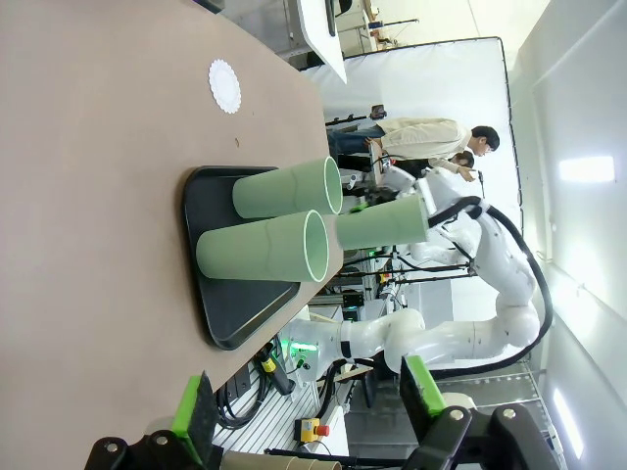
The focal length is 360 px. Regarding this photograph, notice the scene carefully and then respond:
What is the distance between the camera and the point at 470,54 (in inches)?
130.46

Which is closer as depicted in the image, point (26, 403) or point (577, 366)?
point (26, 403)

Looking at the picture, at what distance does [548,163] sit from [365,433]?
12.594ft

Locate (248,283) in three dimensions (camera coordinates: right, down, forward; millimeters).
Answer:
(-100, 68, 594)

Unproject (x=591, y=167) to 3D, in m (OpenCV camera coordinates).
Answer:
(2.951, -0.782, 2.802)

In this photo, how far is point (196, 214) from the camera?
18.07 inches

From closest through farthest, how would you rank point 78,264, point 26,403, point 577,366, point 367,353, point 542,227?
point 26,403, point 78,264, point 367,353, point 577,366, point 542,227

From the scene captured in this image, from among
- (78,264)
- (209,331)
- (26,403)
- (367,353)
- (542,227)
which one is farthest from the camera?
(542,227)

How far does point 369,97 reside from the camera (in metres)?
3.679

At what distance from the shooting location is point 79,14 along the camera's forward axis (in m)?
0.251

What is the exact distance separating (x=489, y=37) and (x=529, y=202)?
217.8 cm

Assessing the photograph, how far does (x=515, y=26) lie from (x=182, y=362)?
5114 millimetres

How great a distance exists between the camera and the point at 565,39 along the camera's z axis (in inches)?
106.95

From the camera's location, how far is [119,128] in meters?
0.326

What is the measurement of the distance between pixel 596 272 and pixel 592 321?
1.736 ft

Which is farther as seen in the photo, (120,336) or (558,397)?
(558,397)

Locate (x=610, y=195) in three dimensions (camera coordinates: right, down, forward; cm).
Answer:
(293.5, -46.2, 251.8)

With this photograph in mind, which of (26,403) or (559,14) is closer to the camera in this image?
(26,403)

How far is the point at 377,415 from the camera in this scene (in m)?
3.169

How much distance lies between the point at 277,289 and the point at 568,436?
4.386 m

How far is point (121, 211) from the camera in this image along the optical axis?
0.332m

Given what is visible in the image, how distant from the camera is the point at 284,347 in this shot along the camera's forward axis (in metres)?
0.901

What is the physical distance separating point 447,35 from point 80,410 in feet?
16.055
